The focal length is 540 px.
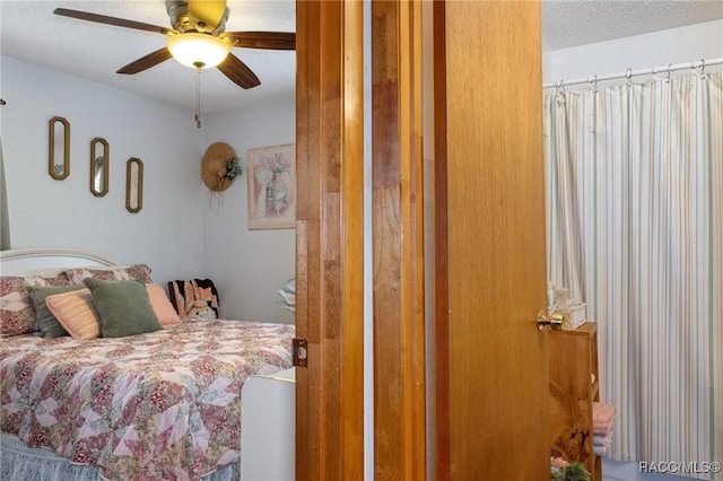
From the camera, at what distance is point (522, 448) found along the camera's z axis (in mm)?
1457

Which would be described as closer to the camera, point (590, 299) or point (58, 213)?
point (590, 299)

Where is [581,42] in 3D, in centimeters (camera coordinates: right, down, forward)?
(119, -107, 290)

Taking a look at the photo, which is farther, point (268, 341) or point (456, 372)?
point (268, 341)

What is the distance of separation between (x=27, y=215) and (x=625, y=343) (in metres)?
3.60

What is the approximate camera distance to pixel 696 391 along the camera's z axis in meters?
2.49

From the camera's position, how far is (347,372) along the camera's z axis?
1.01 metres

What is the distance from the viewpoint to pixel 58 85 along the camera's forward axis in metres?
3.62

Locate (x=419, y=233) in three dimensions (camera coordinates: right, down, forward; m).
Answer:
(0.12, -0.02, 1.11)

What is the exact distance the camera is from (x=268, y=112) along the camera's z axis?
4.39 meters

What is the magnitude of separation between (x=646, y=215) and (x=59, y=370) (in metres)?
2.73

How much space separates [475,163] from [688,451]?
2.11 m

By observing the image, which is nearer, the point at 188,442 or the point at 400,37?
the point at 400,37

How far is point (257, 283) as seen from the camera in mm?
4402

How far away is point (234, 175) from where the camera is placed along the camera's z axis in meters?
4.47

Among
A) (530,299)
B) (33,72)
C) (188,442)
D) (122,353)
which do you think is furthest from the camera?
(33,72)

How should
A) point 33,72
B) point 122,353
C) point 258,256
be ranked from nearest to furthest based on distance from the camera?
point 122,353
point 33,72
point 258,256

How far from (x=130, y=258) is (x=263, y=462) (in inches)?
131

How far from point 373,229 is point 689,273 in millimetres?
2105

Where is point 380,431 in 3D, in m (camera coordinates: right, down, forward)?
(0.04, 0.38, 1.06)

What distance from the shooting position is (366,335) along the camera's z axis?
108 cm

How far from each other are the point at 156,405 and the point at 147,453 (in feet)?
0.52

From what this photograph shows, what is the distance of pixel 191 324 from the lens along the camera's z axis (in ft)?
11.1
